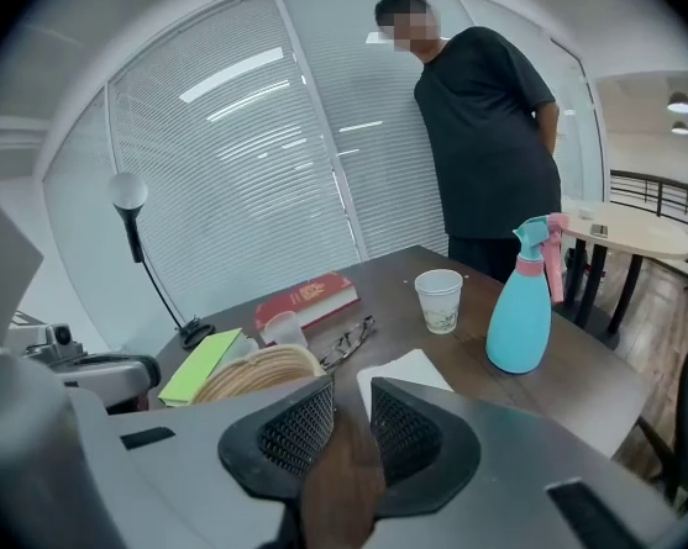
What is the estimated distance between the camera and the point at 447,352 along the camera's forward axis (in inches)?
9.75

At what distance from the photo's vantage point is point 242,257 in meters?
0.803

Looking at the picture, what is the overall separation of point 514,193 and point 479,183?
0.102 metres

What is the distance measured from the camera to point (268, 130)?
649 mm

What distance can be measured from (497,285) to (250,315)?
748 mm

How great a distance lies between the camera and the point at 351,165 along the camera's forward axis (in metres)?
0.735

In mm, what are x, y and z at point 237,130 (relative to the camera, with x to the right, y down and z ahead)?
(-453, -617, 631)

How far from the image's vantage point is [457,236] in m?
0.582

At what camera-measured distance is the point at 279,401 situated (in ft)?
0.228

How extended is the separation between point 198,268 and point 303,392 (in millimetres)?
993

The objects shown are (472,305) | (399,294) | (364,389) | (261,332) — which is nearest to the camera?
(364,389)

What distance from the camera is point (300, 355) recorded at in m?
0.228

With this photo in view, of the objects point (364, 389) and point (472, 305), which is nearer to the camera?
point (364, 389)

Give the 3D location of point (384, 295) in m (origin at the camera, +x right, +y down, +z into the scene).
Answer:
(0.105, 0.054, 0.468)

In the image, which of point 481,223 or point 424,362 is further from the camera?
point 481,223

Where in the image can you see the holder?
(406, 369)

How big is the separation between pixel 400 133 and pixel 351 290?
0.739m

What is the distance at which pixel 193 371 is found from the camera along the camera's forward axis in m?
0.340
